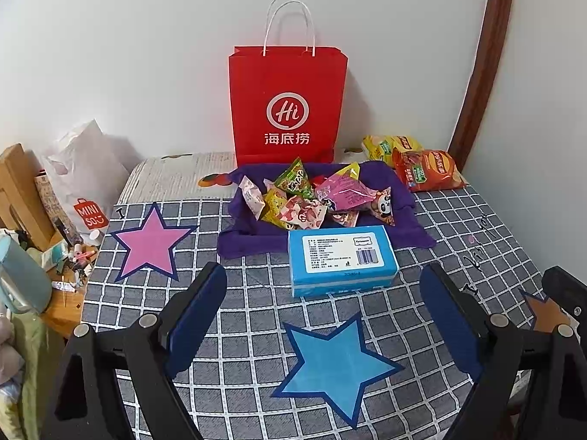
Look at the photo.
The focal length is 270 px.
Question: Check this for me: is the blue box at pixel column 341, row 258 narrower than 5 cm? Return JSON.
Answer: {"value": false}

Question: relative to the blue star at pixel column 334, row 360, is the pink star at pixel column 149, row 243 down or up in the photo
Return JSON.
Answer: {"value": "up"}

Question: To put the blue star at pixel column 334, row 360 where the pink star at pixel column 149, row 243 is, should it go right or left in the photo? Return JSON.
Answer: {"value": "left"}

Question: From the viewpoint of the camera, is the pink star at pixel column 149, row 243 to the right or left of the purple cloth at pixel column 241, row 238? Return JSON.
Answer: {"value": "left"}

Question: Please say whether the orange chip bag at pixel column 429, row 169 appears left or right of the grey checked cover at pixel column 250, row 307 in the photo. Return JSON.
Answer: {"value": "right"}

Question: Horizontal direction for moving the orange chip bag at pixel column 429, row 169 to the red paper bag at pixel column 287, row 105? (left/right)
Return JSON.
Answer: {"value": "left"}

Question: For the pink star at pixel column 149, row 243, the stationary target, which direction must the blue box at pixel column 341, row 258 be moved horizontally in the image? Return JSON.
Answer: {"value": "left"}

